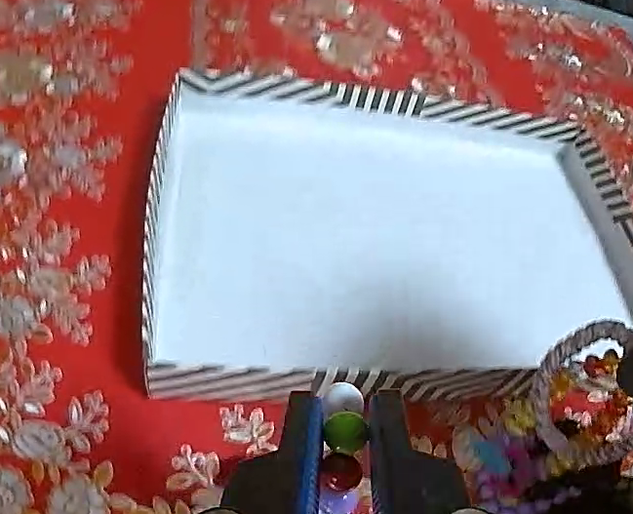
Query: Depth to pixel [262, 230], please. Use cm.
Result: Approx. 36.6cm.
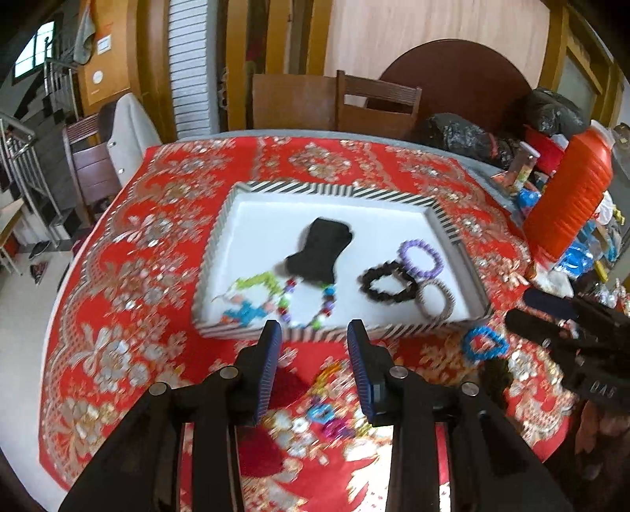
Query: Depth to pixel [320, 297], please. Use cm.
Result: Approx. 26.6cm.
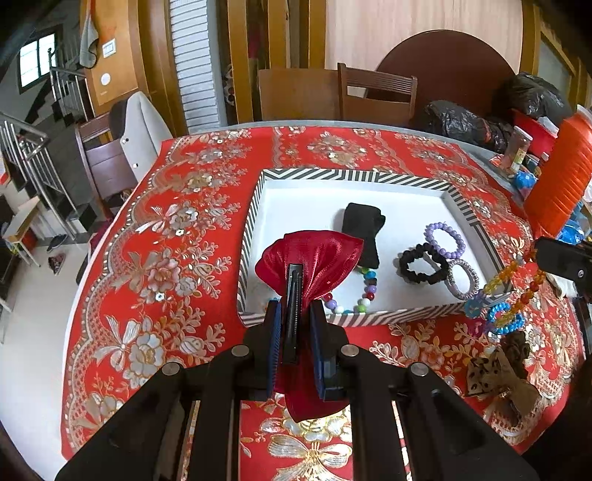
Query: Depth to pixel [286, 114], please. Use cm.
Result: Approx. 92.4cm.
